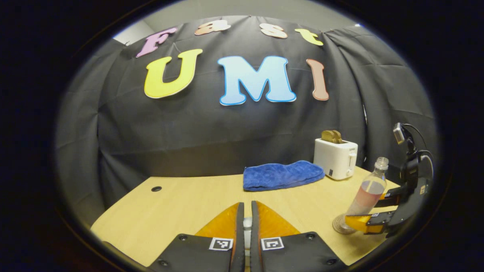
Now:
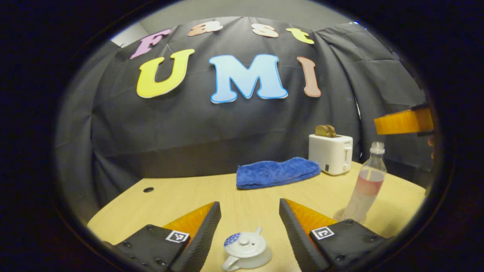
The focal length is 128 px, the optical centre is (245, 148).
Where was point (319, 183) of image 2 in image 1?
[322, 187]
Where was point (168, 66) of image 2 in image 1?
[176, 66]
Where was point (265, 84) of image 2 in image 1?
[274, 87]
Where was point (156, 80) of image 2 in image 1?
[164, 80]
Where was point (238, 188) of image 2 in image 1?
[245, 190]
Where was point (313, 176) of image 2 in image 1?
[317, 180]
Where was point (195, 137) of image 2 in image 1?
[204, 138]
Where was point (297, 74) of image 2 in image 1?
[305, 77]
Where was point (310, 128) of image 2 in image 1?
[317, 132]
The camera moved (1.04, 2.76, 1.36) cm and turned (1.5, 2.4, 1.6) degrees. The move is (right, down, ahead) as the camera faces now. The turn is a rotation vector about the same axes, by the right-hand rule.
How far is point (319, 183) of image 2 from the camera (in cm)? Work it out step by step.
Match in image 1: (322, 187)
Lens distortion: too large to triangulate
Depth ≈ 41.9 cm
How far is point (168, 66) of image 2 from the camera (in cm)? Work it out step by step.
Match in image 1: (176, 66)
Lens distortion: too large to triangulate
Depth ≈ 45.6 cm
